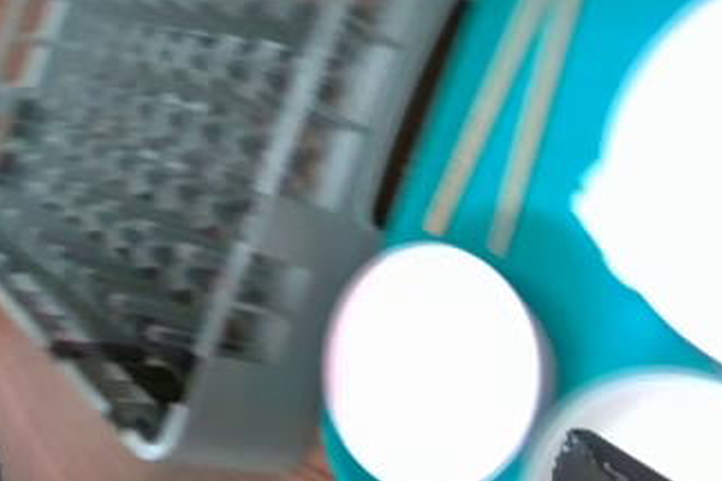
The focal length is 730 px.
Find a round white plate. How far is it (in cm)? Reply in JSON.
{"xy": [437, 359], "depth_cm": 36.7}
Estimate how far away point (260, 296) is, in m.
0.409
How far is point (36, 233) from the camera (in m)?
0.730
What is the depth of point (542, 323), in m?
0.351
